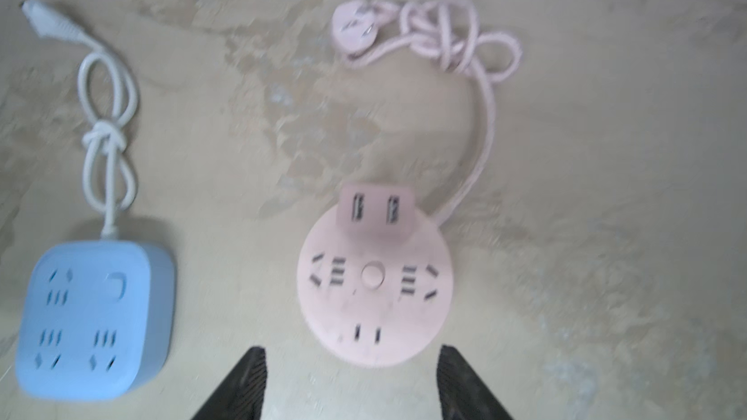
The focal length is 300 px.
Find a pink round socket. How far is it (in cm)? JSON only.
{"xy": [376, 326], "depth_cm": 18.8}
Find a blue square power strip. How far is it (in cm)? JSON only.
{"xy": [94, 333], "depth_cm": 20.6}
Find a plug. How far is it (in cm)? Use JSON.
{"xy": [355, 20], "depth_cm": 22.8}
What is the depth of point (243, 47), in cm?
27.2
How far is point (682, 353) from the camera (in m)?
0.192
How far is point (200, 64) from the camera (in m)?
0.273
